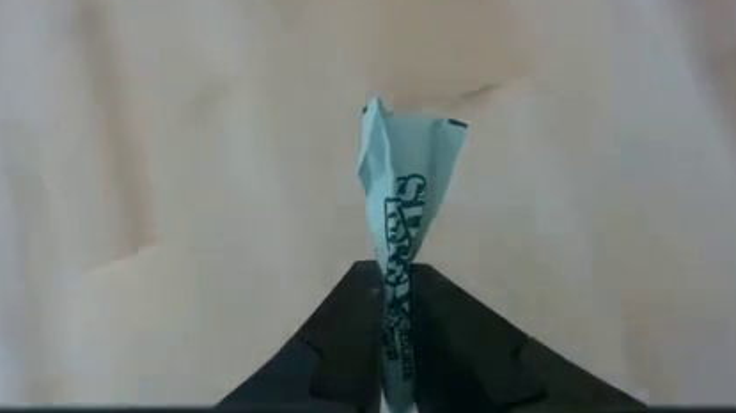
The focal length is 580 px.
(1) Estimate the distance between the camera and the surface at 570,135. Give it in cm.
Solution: 17.1 cm
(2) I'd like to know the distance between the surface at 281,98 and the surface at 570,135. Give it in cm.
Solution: 9.2 cm
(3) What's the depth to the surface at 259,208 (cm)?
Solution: 18.6 cm
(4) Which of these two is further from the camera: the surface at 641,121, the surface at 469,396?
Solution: the surface at 641,121
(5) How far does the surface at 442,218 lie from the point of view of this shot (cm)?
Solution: 17.5 cm
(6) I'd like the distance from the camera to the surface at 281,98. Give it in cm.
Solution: 19.0 cm
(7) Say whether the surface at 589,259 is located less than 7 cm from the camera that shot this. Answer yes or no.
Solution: no
